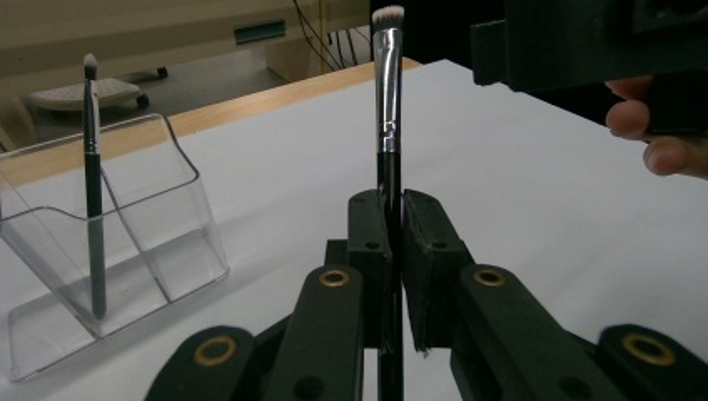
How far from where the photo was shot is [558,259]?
27.1 cm

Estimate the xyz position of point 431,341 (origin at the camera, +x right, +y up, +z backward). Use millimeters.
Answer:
(17, -31, -80)

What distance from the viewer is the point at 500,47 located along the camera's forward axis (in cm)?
14.2

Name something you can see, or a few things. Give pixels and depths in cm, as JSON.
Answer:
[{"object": "makeup brush", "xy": [388, 92], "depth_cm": 9.6}]

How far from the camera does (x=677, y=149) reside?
150 millimetres

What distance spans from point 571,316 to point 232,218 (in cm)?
25.8

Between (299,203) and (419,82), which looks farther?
(419,82)

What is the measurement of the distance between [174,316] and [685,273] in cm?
35.9

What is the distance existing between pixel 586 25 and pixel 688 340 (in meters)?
0.254

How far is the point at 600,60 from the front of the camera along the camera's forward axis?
0.071 m

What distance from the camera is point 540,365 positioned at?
49 mm

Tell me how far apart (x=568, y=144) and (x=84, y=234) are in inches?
17.03

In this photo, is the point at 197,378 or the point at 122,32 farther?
the point at 122,32

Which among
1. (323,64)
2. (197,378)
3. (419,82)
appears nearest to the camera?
(197,378)

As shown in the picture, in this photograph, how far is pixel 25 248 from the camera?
0.530ft

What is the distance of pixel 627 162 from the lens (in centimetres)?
36.8

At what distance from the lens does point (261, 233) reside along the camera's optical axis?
0.939 feet

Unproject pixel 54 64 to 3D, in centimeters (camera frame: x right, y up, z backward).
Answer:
(-92.4, 41.8, -110.5)
